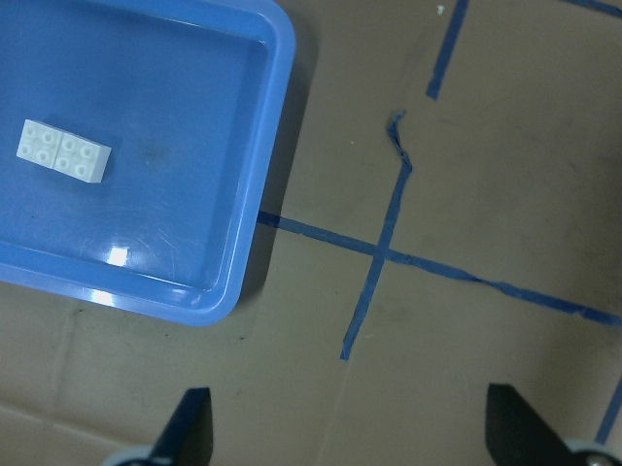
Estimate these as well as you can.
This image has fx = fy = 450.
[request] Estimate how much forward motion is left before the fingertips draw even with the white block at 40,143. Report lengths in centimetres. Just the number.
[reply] 22.0
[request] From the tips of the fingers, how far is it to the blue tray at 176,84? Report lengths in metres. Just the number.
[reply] 0.309
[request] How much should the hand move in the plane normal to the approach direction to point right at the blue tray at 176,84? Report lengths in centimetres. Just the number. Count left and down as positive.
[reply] (12.6, -15.6)
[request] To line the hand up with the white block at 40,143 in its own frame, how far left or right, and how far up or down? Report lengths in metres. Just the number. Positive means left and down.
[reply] (0.235, -0.107)
